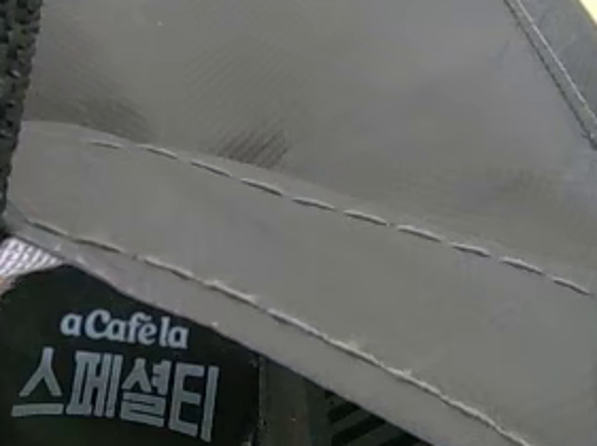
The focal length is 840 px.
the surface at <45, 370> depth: 0.102 m
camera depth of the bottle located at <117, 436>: 0.102 m
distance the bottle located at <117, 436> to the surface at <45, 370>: 0.012 m
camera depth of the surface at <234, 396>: 0.105 m
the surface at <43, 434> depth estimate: 0.101 m
